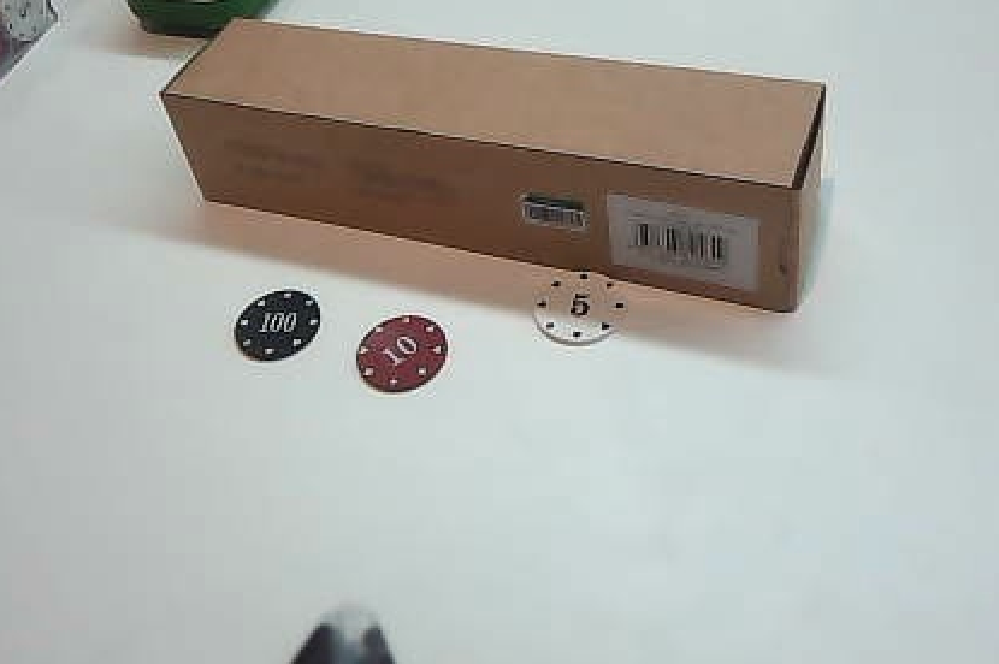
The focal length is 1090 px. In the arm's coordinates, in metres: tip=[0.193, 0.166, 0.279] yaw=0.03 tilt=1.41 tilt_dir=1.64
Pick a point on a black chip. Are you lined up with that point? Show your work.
Black chip: pixel (280, 328)
Spot straight below the gripper: below the picture
Gap right in the picture ≈ -0.122 m
Gap up in the picture ≈ 0.278 m
Picture right, in the arm's axes = (cos(yaw), sin(yaw)) = (cos(0.03), sin(0.03)) = (1.000, 0.030)
Picture up, in the arm's axes = (-sin(yaw), cos(yaw)) = (-0.030, 1.000)
Move = gap right × picture right + gap up × picture up = -0.122 × (1.000, 0.030) + 0.278 × (-0.030, 1.000) = (-0.130, 0.274) m
New position = tip + move = (0.193, 0.166) + (-0.130, 0.274) = (0.063, 0.440) m
Length of the move = √((-0.130)² + 0.274²) = 0.303 m
Lined up (within 0.02 m)? 0.303 ≥ 0.02, so no
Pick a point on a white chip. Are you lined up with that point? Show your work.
White chip: pixel (578, 311)
Spot straight below the gripper: below the picture
Gap right in the picture ≈ 0.009 m
Gap up in the picture ≈ 0.269 m
Picture right, in the arm's axes = (cos(yaw), sin(yaw)) = (cos(0.03), sin(0.03)) = (1.000, 0.030)
Picture up, in the arm's axes = (-sin(yaw), cos(yaw)) = (-0.030, 1.000)
Move = gap right × picture right + gap up × picture up = 0.009 × (1.000, 0.030) + 0.269 × (-0.030, 1.000) = (0.001, 0.269) m
New position = tip + move = (0.193, 0.166) + (0.001, 0.269) = (0.194, 0.435) m
Length of the move = √(0.001² + 0.269²) = 0.269 m
Lined up (within 0.02 m)? 0.269 ≥ 0.02, so no
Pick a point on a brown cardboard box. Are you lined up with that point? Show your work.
Brown cardboard box: pixel (497, 157)
Spot straight below the gripper: below the picture
Gap right in the picture ≈ -0.016 m
Gap up in the picture ≈ 0.304 m
Picture right, in the arm's axes = (cos(yaw), sin(yaw)) = (cos(0.03), sin(0.03)) = (1.000, 0.030)
Picture up, in the arm's axes = (-sin(yaw), cos(yaw)) = (-0.030, 1.000)
Move = gap right × picture right + gap up × picture up = -0.016 × (1.000, 0.030) + 0.304 × (-0.030, 1.000) = (-0.025, 0.304) m
New position = tip + move = (0.193, 0.166) + (-0.025, 0.304) = (0.168, 0.470) m
Length of the move = √((-0.025)² + 0.304²) = 0.305 m
Lined up (within 0.02 m)? 0.305 ≥ 0.02, so no
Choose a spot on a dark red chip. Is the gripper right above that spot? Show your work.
Dark red chip: pixel (405, 354)
Spot straight below the gripper: below the picture
Gap right in the picture ≈ -0.064 m
Gap up in the picture ≈ 0.255 m
Picture right, in the arm's axes = (cos(yaw), sin(yaw)) = (cos(0.03), sin(0.03)) = (1.000, 0.030)
Picture up, in the arm's axes = (-sin(yaw), cos(yaw)) = (-0.030, 1.000)
Move = gap right × picture right + gap up × picture up = -0.064 × (1.000, 0.030) + 0.255 × (-0.030, 1.000) = (-0.072, 0.253) m
New position = tip + move = (0.193, 0.166) + (-0.072, 0.253) = (0.121, 0.419) m
Length of the move = √((-0.072)² + 0.253²) = 0.263 m
Lined up (within 0.02 m)? 0.263 ≥ 0.02, so no
